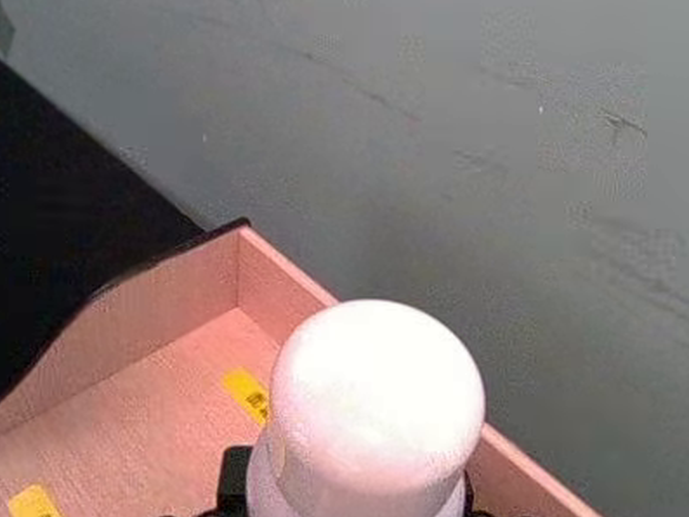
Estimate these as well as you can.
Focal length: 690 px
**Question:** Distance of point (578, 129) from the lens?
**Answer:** Depth: 286 mm.

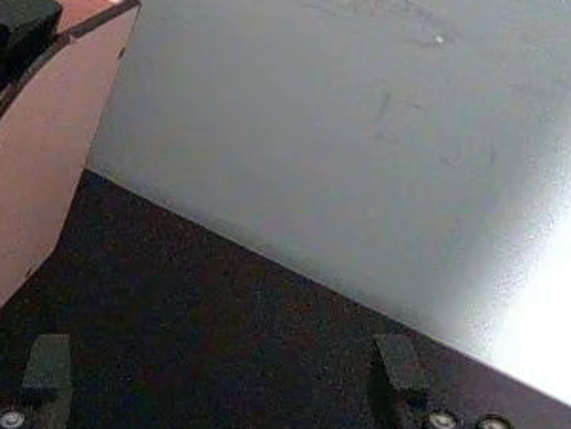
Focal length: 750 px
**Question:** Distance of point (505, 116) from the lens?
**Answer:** Depth: 400 mm.

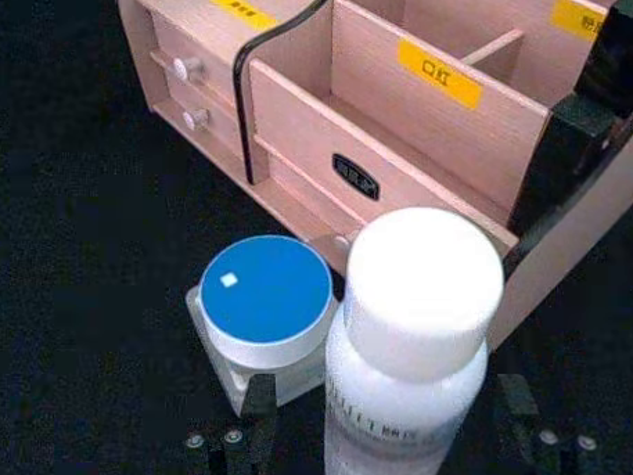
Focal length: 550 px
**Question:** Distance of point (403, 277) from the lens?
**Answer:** Depth: 118 mm.

